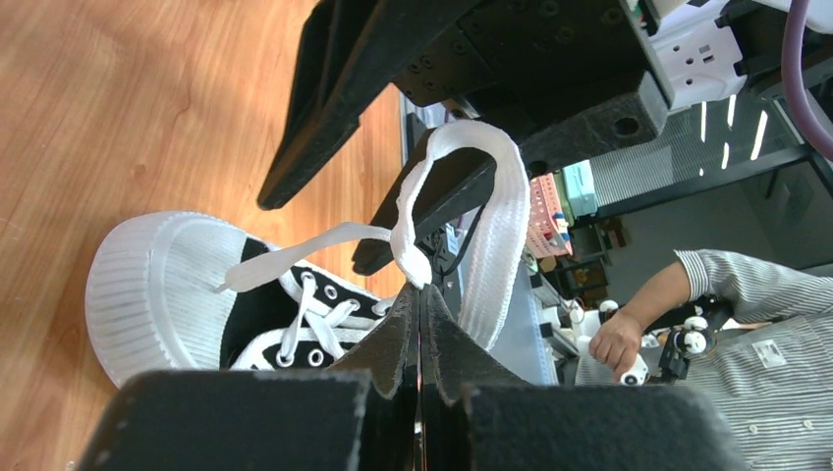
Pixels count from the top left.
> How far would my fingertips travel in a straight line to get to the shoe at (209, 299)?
I'd put it at 0.10 meters.
